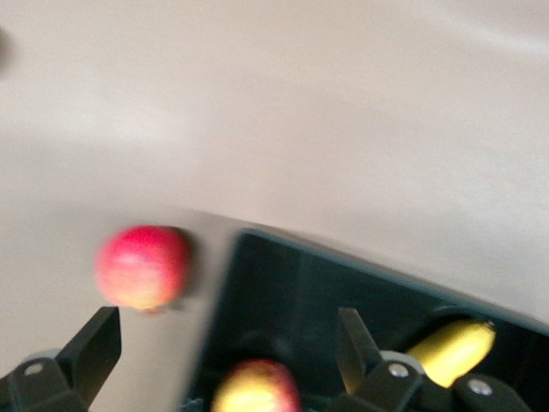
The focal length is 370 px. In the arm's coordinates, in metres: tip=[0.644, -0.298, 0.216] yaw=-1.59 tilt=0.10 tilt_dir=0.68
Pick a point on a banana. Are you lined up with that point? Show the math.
Banana: pixel (454, 349)
Going straight down, the gripper lands at: (255, 247)
Error right in the picture ≈ 0.181 m
Error up in the picture ≈ -0.089 m
Picture right, in the arm's axes = (cos(yaw), sin(yaw)) = (cos(-1.59), sin(-1.59)) = (-0.019, -1.000)
Picture up, in the arm's axes = (-sin(yaw), cos(yaw)) = (1.000, -0.019)
Move = error right · picture right + error up · picture up = 0.181 · (-0.019, -1.000) + (-0.089) · (1.000, -0.019) = (-0.092, -0.179) m
New position = tip + move = (0.644, -0.298) + (-0.092, -0.179) = (0.552, -0.477) m
Length of the move = √((-0.092)² + (-0.179)²) = 0.201 m
Lined up (within 0.02 m)? 0.201 ≥ 0.02, so no
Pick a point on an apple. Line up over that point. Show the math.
Apple: pixel (257, 387)
Going straight down, the gripper lands at: (255, 247)
Error right in the picture ≈ 0.003 m
Error up in the picture ≈ -0.116 m
Picture right, in the arm's axes = (cos(yaw), sin(yaw)) = (cos(-1.59), sin(-1.59)) = (-0.019, -1.000)
Picture up, in the arm's axes = (-sin(yaw), cos(yaw)) = (1.000, -0.019)
Move = error right · picture right + error up · picture up = 0.003 · (-0.019, -1.000) + (-0.116) · (1.000, -0.019) = (-0.116, -0.001) m
New position = tip + move = (0.644, -0.298) + (-0.116, -0.001) = (0.528, -0.299) m
Length of the move = √((-0.116)² + (-0.001)²) = 0.116 m
Lined up before moving (within 0.02 m)? 0.116 ≥ 0.02, so no
